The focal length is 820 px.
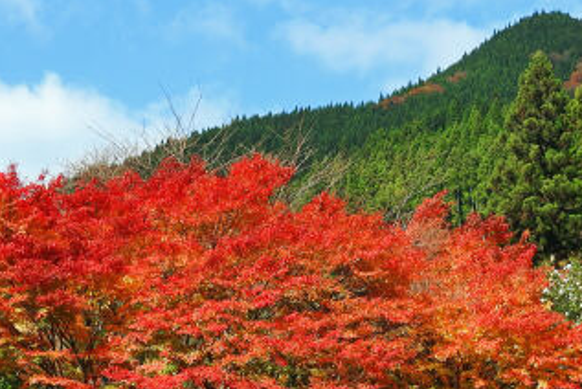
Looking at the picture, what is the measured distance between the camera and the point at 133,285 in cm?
2505

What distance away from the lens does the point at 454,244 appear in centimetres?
3319

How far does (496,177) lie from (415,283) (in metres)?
24.3

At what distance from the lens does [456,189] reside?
238 feet

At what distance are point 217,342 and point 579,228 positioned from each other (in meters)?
28.2

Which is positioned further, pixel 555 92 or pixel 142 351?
pixel 555 92

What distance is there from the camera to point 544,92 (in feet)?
161

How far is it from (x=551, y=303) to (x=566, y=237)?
56.8ft

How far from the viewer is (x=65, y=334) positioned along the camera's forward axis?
25905 millimetres

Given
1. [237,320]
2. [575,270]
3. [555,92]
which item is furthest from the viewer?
[555,92]

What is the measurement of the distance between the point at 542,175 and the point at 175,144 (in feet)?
69.2

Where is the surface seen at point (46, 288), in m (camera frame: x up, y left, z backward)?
(-2.78, 7.15, -24.26)

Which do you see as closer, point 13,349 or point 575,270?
point 13,349

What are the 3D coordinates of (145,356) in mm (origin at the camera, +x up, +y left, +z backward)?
(-4882, 4344, -24713)

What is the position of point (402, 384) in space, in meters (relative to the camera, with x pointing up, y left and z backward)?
(-6.06, -3.58, -25.95)

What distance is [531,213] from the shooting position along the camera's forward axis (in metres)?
46.2

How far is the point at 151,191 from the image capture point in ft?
84.6

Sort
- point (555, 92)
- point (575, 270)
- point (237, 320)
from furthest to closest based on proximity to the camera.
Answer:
point (555, 92) → point (575, 270) → point (237, 320)

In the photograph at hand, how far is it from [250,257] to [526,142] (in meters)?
29.5

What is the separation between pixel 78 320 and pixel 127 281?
193cm

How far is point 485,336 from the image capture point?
978 inches

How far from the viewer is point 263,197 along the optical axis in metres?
24.8

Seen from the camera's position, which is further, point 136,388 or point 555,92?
point 555,92
